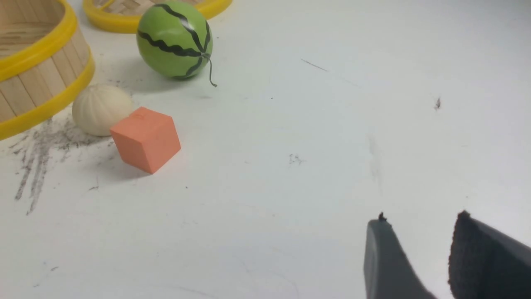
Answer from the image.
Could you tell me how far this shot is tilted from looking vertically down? 47°.
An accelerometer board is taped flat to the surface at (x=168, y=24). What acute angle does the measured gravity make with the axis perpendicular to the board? 39°.
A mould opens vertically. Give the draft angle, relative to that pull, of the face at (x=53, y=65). 5°.
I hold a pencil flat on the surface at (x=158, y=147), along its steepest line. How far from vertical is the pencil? 3°.
